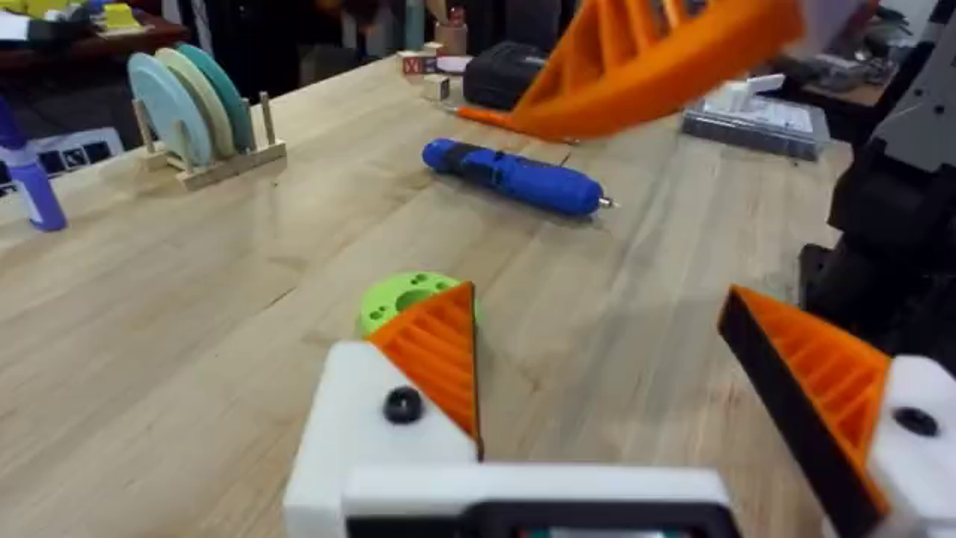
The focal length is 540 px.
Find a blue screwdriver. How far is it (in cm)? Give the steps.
Pixel: (516, 172)
Opposite edges: (511, 199), (522, 156)
Size in pixels = √((522 - 511)² + (199 - 156)²) = 44 px
Actual size ≈ 4.7 cm
Depth = focal length · actual size / size in pixels = 540 · 4.7 / 44 = 57.7 cm
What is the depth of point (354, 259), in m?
0.48
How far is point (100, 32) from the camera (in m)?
1.34
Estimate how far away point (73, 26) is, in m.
1.25
